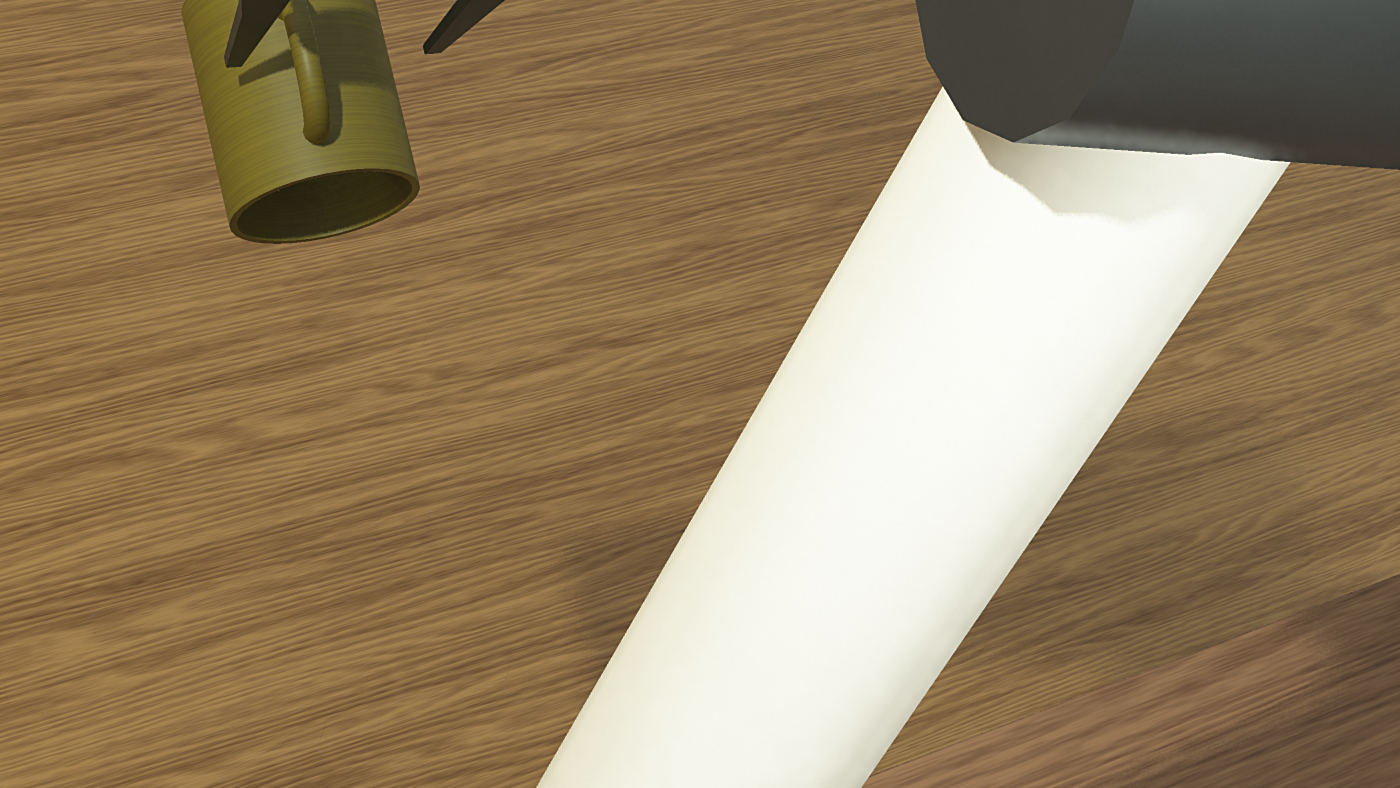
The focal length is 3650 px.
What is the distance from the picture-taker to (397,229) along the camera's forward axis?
304.9 cm

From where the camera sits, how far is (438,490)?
2804mm

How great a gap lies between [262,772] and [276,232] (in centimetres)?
113.7

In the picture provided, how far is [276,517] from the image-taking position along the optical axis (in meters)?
2.72

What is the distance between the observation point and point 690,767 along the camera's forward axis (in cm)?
102.6

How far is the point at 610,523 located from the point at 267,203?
4.674 ft

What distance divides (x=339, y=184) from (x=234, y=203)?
0.07 m

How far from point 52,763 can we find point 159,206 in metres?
0.65

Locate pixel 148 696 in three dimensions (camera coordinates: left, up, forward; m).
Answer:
(0.382, -0.210, 2.530)

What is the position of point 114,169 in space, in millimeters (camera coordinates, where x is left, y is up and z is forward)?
(479, 184, 2986)

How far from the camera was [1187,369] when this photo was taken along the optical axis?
3.27m

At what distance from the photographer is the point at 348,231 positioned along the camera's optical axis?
1.44 m

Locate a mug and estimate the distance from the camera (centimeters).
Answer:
[303,120], 137.2 centimeters

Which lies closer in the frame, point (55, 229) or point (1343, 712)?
point (1343, 712)

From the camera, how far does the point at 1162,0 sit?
0.79 metres

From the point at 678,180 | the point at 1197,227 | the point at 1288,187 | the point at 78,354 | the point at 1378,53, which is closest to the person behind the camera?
the point at 1378,53

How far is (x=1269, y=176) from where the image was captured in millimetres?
871

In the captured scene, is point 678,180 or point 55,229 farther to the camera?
point 678,180
